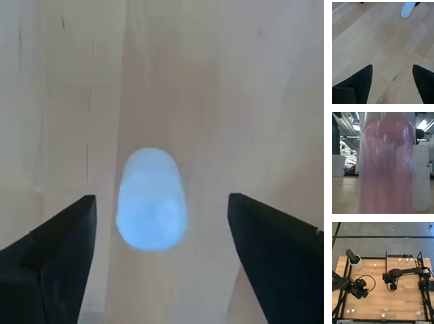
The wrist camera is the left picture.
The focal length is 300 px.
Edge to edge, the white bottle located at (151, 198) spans three centimetres.
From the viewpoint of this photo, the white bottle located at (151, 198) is thirteen centimetres away.
